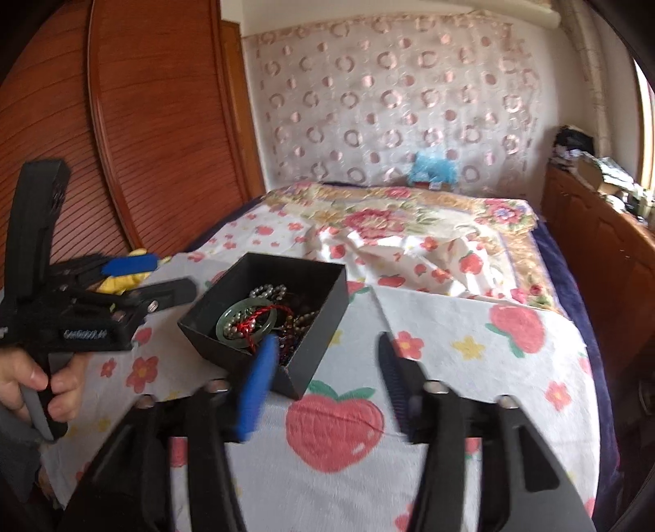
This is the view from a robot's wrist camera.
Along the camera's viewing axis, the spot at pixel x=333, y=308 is 0.23 m out.
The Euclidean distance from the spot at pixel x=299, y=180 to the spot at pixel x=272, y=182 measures 0.29 m.
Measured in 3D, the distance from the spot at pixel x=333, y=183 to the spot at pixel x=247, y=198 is 0.50 m.
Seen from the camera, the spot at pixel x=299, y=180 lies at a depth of 2.16 m.
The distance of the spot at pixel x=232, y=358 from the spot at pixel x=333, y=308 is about 0.10 m.
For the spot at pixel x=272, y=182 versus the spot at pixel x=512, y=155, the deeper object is the spot at pixel x=272, y=182.
